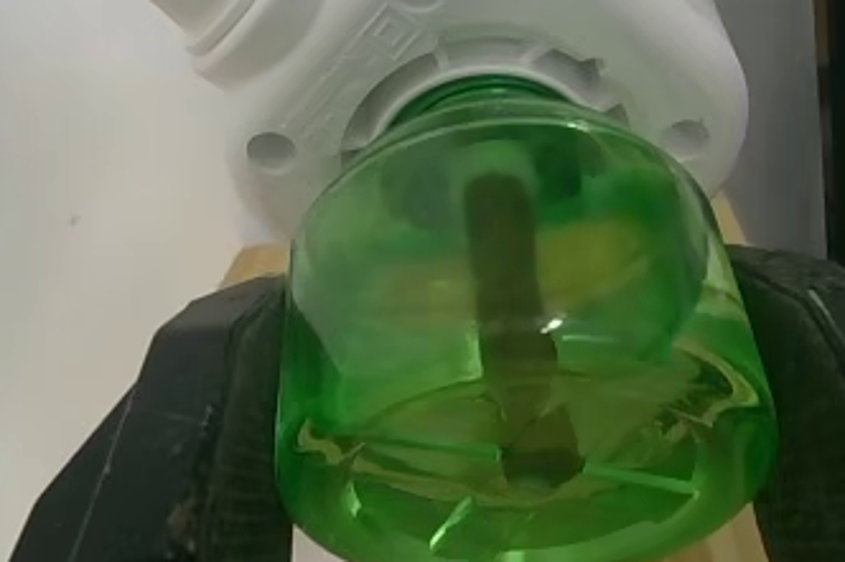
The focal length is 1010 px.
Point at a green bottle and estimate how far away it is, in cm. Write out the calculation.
Pixel: (525, 403)
Edge pixels: (286, 331), (749, 331)
Size in pixels = 749 − 286 = 463 px
Real size ≈ 3.9 cm
Depth = focal length × real size / size in pixels = 1010 × 3.9 / 463 = 8.5 cm
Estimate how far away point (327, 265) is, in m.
0.09
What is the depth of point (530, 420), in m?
0.08
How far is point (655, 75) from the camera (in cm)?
10.5
